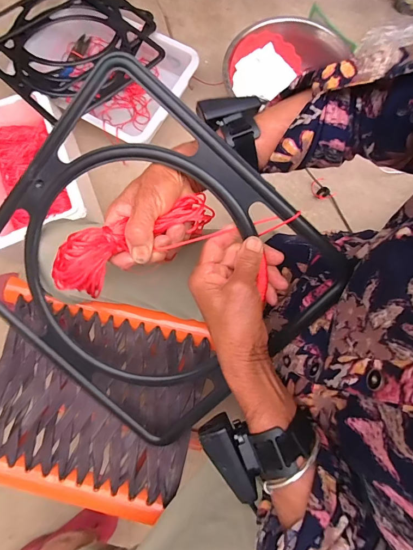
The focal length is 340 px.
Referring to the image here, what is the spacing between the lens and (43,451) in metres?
0.464

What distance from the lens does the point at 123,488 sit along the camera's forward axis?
0.455 meters

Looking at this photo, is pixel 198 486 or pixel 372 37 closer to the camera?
pixel 198 486

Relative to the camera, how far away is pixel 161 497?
44.8 centimetres

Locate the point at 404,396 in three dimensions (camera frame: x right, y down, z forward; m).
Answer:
(0.118, 0.071, 0.205)

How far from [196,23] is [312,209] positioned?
66.2 centimetres

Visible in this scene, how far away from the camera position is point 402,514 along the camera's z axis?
214mm

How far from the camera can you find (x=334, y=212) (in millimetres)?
816

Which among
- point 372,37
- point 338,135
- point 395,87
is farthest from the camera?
point 372,37

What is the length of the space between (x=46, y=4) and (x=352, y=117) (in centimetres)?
98.9

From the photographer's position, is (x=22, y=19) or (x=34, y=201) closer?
(x=34, y=201)

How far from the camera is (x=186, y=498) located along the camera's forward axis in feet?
1.343

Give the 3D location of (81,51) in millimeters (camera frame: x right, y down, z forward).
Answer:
(-353, -640, 929)

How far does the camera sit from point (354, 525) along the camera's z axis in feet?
0.873

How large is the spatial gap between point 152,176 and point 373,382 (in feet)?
0.826

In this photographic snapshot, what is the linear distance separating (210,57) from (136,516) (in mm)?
1076

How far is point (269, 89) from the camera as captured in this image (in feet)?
2.798

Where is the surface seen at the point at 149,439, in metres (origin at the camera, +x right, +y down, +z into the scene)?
(-0.067, 0.194, 0.434)

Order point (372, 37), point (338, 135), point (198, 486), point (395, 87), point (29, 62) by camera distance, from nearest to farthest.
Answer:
1. point (395, 87)
2. point (338, 135)
3. point (198, 486)
4. point (29, 62)
5. point (372, 37)

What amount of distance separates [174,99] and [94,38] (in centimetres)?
85.8

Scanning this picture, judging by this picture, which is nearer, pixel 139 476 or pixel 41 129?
pixel 139 476

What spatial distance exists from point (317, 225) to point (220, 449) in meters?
0.654

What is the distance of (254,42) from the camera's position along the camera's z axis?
2.591 feet
